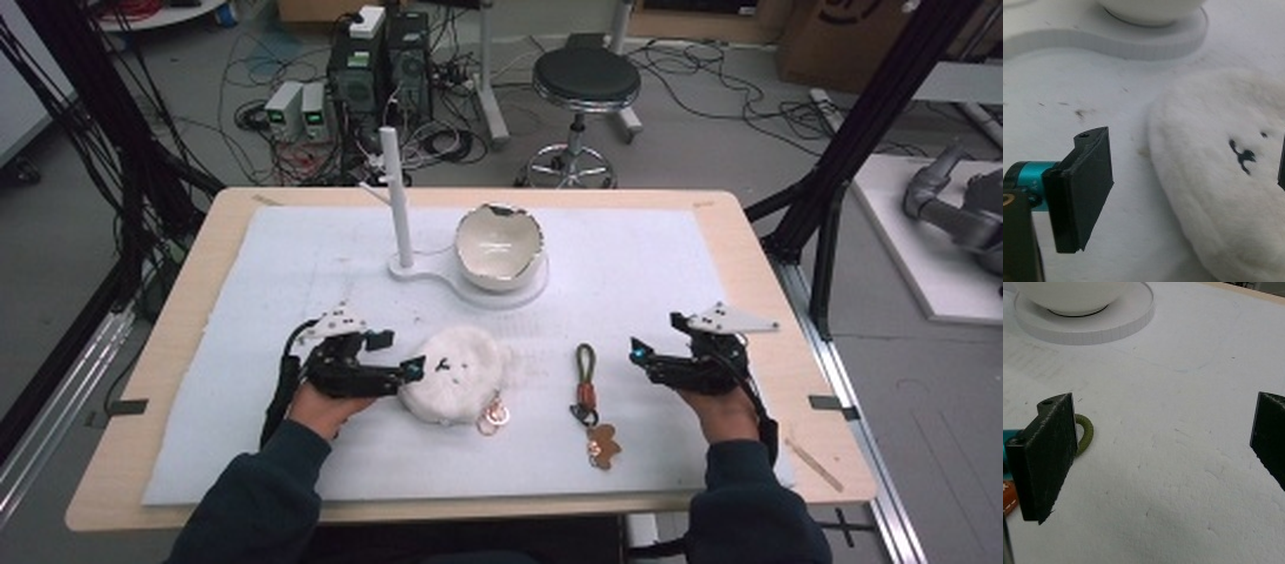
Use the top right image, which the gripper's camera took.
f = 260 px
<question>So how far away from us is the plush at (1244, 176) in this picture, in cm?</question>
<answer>15.9 cm</answer>
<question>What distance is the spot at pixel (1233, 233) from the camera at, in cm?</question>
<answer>13.1 cm</answer>
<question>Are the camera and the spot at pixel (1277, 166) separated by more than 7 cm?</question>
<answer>yep</answer>
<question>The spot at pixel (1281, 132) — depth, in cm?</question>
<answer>19.4 cm</answer>
